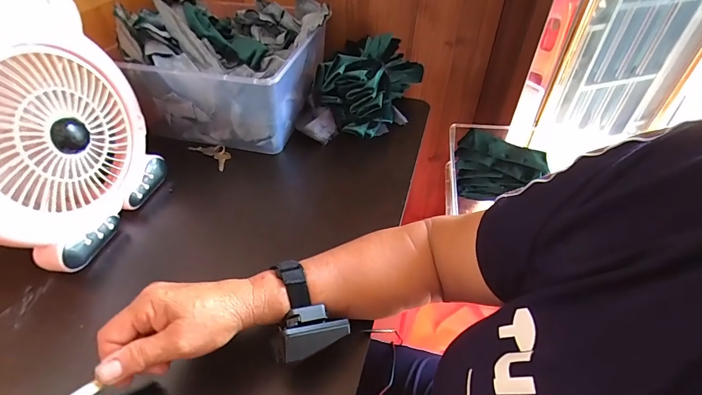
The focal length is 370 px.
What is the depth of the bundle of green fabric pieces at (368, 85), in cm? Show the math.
Opposite edges: (314, 81), (421, 81)
True span ≈ 19.4 cm
Span in pixels = 421 − 314 = 107 px
Distance = focal length × true span / span in pixels = 370 × 19.4 / 107 = 67.1 cm
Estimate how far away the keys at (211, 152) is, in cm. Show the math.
Opposite edges: (189, 146), (223, 170)
True span ≈ 6.9 cm
Span in pixels = √((223 − 189)² + (170 − 146)²) = 42 px
Distance = focal length × true span / span in pixels = 370 × 6.9 / 42 = 60.8 cm
